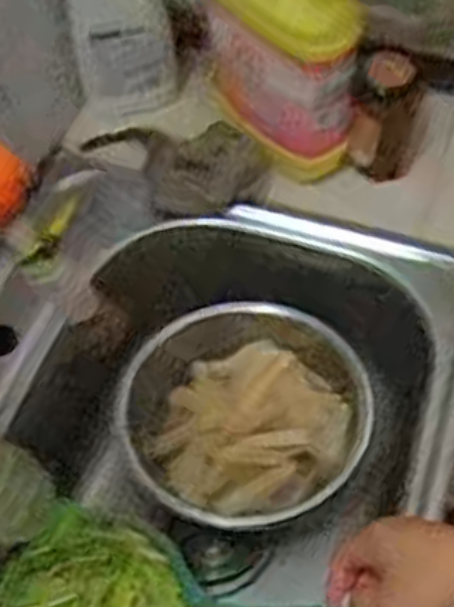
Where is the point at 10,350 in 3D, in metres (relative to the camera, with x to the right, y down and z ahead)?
(-0.171, 0.038, 0.772)

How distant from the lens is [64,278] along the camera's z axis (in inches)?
24.57

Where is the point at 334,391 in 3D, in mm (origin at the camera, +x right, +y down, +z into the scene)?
(96, 79, 844)

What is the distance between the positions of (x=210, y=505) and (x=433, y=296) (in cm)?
26.2

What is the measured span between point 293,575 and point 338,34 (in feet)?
1.439

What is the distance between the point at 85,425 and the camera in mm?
767

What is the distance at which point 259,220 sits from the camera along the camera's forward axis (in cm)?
83.9

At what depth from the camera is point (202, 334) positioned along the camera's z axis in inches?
34.08

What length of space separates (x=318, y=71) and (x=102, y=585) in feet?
1.419

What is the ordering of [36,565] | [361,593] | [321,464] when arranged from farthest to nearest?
[321,464]
[36,565]
[361,593]

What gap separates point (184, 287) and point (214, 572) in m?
0.253

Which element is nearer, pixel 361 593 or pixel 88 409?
pixel 361 593

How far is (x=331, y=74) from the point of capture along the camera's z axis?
0.753 meters

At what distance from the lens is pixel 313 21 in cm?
72.9

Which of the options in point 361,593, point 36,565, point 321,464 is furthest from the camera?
point 321,464

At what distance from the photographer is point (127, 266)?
33.98 inches

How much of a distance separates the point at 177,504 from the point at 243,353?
16.6cm

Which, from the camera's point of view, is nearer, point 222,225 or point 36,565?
point 36,565

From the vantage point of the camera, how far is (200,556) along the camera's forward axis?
31.74 inches

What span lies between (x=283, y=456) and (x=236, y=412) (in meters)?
0.058

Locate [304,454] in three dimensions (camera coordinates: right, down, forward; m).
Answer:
(0.068, 0.133, 0.827)

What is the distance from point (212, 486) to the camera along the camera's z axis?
82.2 cm
